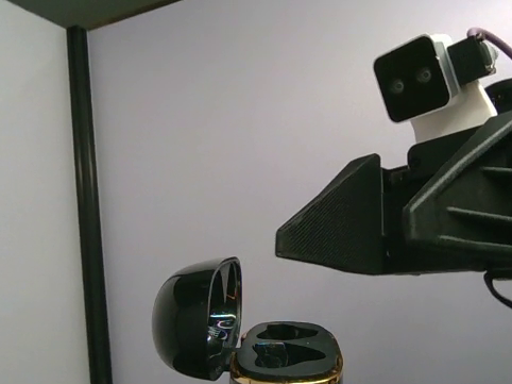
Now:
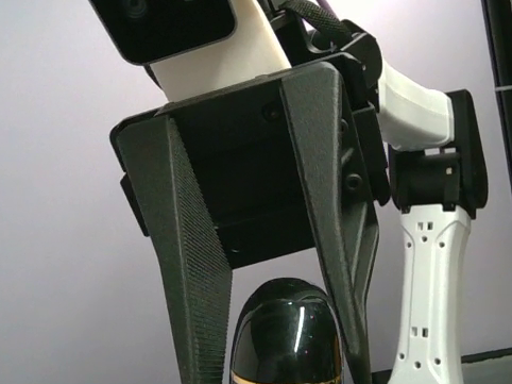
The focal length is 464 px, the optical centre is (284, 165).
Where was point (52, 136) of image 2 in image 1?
[240, 223]
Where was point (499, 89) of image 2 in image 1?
out of view
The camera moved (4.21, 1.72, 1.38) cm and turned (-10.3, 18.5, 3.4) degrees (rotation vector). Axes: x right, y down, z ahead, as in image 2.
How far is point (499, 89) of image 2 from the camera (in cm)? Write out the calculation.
Match in image 1: out of view, so can't triangulate
Estimated depth ~ 67.7 cm
